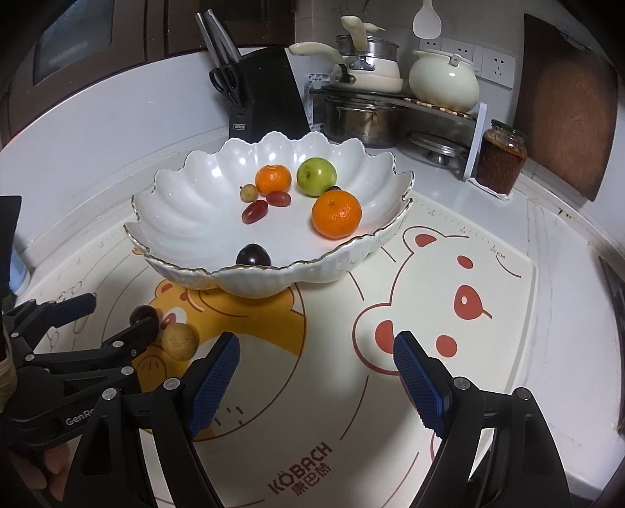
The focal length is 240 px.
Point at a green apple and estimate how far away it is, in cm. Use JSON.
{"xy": [315, 173], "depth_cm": 26.6}
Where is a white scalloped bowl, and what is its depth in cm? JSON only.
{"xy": [190, 231], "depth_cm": 23.8}
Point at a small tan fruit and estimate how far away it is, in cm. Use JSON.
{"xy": [181, 342], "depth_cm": 14.1}
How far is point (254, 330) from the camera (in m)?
0.17
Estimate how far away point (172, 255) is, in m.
0.19
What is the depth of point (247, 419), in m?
0.12
